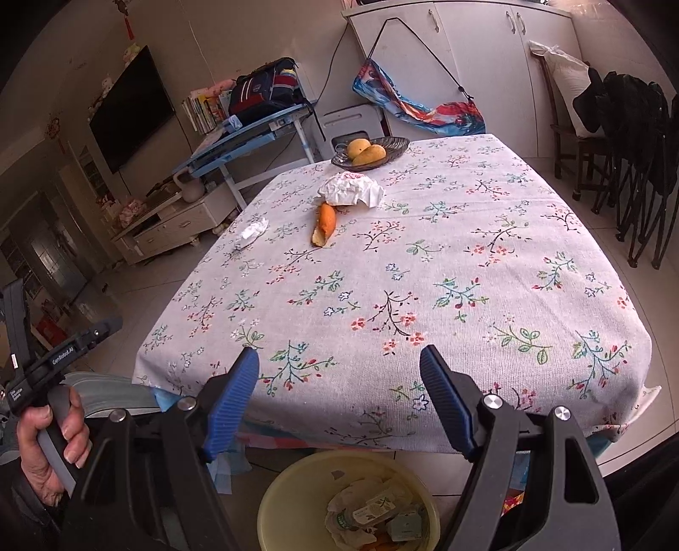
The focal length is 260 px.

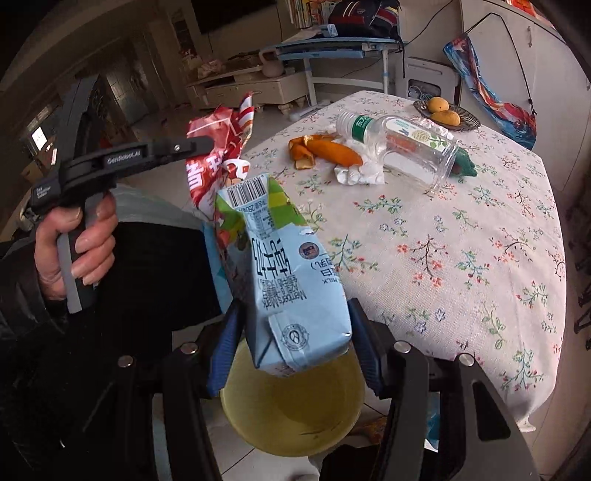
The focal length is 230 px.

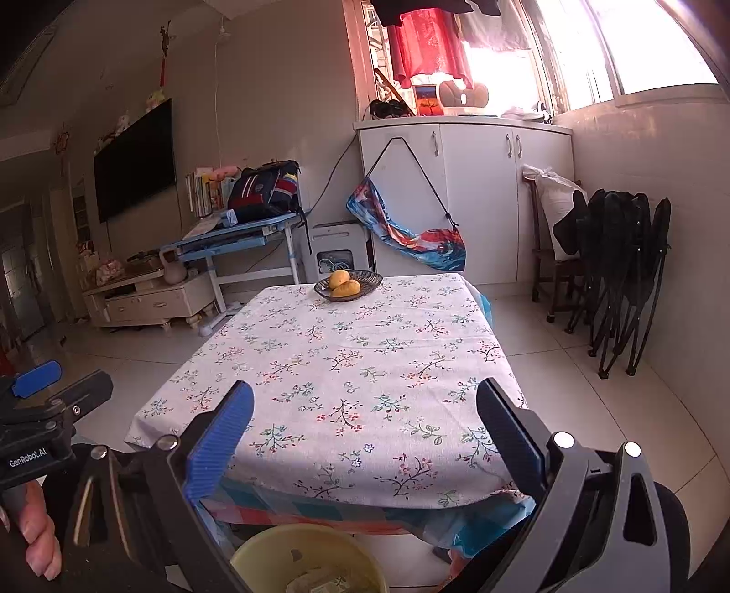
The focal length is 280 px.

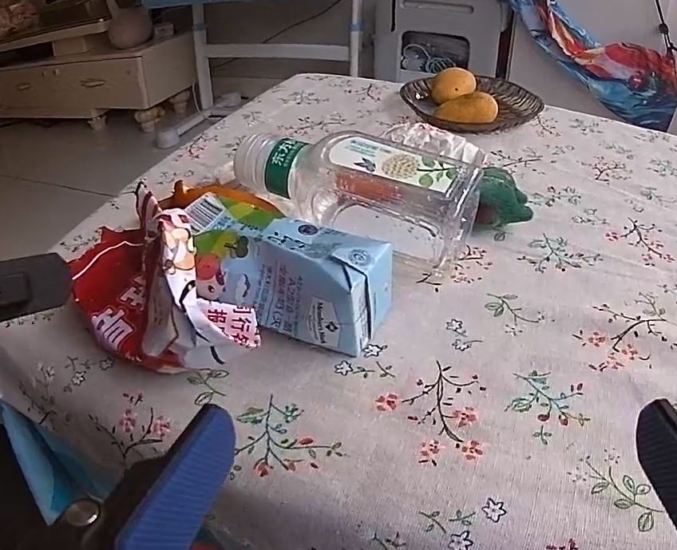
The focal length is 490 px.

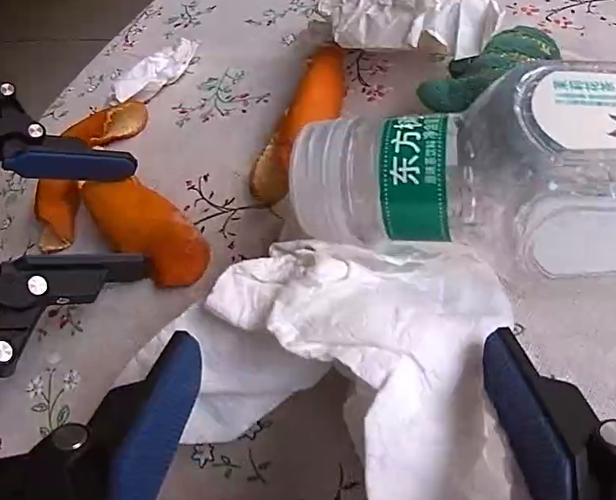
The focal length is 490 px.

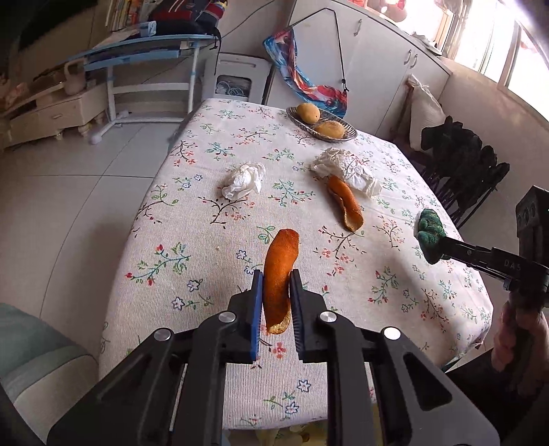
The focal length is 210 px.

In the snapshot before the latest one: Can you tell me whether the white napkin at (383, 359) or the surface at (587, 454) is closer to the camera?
The surface at (587, 454)
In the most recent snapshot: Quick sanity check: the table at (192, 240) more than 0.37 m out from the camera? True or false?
False
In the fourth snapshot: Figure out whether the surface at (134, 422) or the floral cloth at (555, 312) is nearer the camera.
The surface at (134, 422)
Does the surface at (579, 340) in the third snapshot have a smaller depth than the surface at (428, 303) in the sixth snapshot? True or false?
False
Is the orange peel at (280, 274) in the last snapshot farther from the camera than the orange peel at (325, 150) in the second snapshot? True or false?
False
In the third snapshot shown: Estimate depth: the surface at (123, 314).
~1.661 m
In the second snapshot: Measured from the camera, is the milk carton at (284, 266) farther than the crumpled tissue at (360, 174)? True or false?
False
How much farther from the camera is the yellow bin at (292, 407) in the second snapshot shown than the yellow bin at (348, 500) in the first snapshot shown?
0.083 m
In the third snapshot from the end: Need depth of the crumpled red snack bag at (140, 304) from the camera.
~0.245 m
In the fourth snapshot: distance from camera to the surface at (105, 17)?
~1.474 m
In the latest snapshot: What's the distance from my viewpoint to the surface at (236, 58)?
~0.882 m
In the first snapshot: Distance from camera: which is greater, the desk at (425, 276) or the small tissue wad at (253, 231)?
The small tissue wad
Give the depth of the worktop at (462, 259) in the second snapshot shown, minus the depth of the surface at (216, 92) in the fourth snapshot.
-1.665 m
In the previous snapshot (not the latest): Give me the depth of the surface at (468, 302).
~0.128 m
